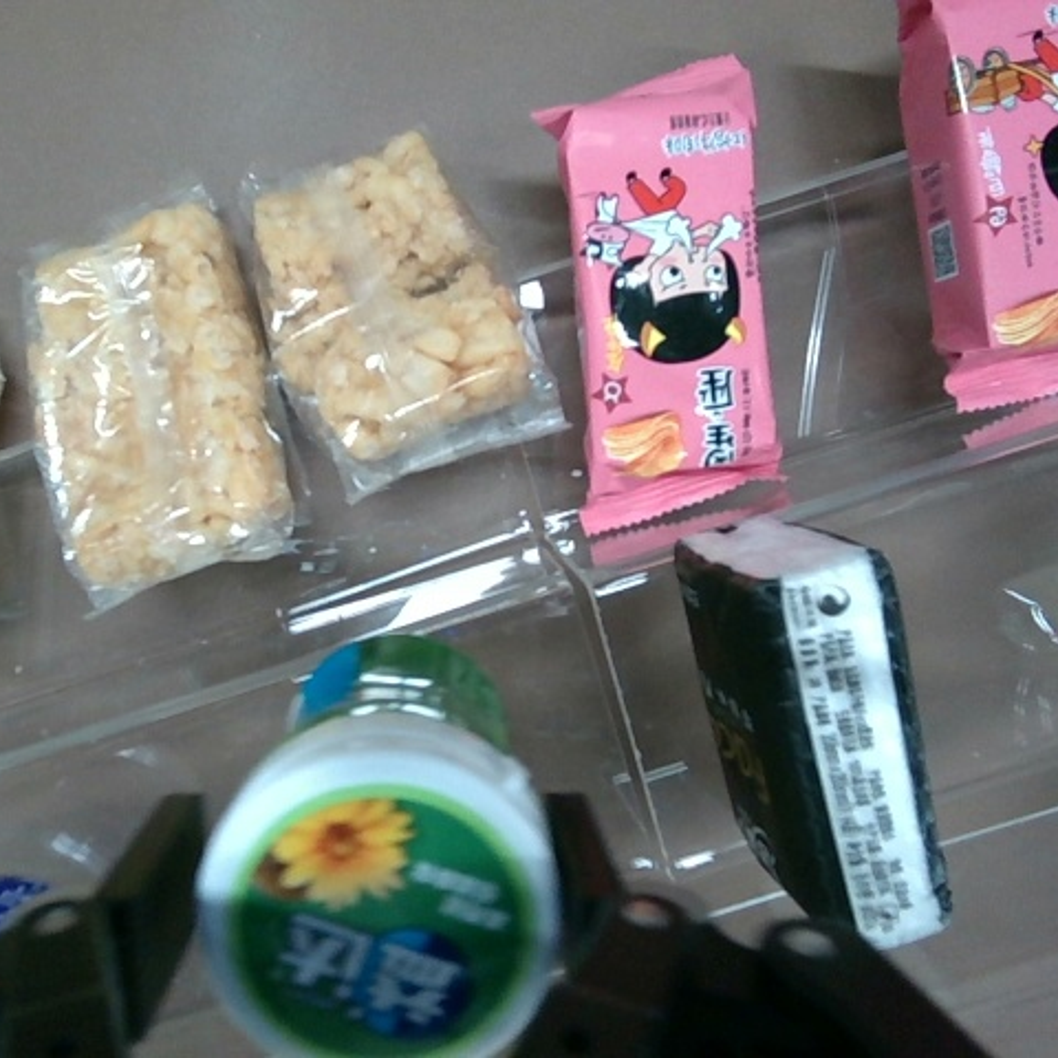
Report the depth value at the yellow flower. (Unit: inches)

4.7

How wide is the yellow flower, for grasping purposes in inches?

0.8

